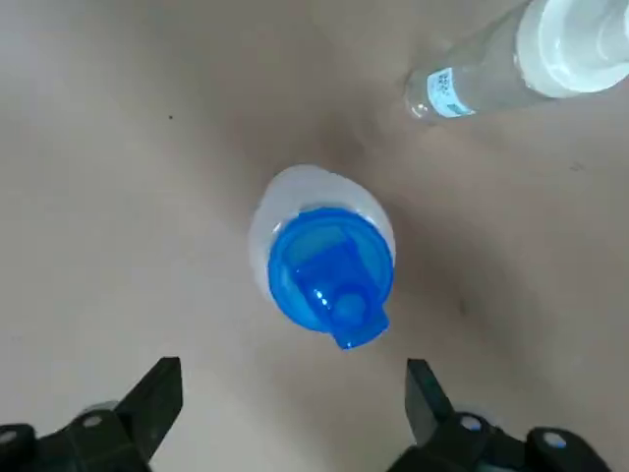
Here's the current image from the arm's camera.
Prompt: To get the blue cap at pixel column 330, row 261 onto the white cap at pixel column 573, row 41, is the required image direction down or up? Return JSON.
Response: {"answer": "up"}

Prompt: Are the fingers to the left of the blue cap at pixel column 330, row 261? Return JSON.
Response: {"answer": true}

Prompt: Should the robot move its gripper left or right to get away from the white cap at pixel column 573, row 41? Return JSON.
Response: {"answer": "left"}

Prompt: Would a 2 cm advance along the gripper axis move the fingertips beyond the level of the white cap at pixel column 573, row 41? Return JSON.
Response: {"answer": false}

